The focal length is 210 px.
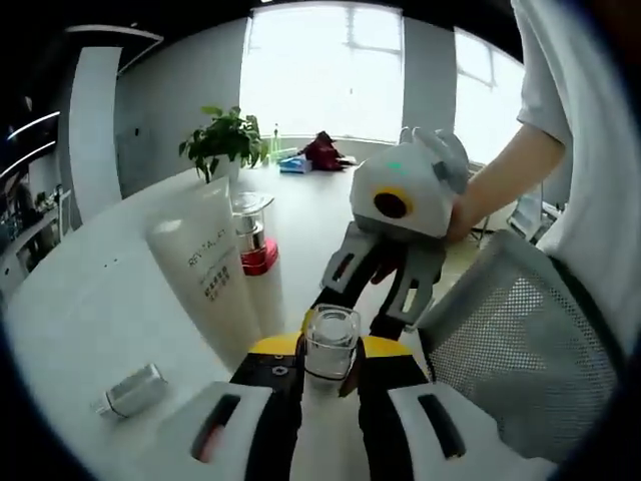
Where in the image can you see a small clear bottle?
[332,345]

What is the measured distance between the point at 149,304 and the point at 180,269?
0.901ft

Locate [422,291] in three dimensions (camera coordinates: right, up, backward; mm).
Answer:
(70, -36, -138)

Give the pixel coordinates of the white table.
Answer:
(90, 301)

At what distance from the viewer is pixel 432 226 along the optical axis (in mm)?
129

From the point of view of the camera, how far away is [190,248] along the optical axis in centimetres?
7.9

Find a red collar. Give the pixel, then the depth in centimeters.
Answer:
(259, 259), 14.1 centimeters

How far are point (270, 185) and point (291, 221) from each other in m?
0.354

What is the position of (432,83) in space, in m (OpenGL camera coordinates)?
(1.184, 1.729, -1.638)

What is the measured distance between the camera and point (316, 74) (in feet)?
5.850

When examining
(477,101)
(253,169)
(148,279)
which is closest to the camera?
(148,279)

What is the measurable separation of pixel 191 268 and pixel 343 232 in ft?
1.300

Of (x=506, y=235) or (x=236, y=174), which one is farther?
(x=236, y=174)

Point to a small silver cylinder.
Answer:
(131,390)

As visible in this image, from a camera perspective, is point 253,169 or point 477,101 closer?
point 253,169

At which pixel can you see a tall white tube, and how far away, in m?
[209,267], 0.091 m

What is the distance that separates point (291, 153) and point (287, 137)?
0.840 m

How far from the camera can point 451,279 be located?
1.555m

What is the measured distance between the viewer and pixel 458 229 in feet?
0.554

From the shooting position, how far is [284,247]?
399mm

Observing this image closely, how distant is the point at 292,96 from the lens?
1.924 m

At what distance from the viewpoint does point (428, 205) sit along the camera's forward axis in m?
0.120

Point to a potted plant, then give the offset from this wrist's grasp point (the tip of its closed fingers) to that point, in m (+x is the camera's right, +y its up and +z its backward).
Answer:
(225,140), offset (-0.391, 0.446, -0.586)
